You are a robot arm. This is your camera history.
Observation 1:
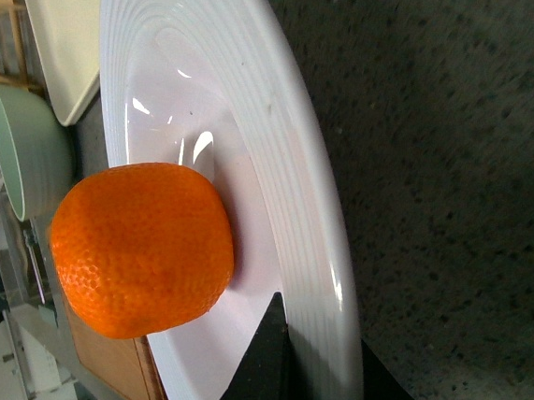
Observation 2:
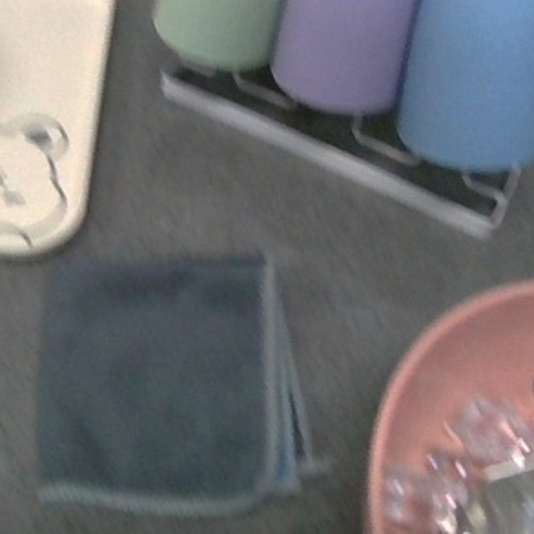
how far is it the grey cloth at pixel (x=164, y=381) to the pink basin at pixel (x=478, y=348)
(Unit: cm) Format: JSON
{"answer_cm": 14}
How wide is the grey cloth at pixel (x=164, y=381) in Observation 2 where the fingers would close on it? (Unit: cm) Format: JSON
{"answer_cm": 12}
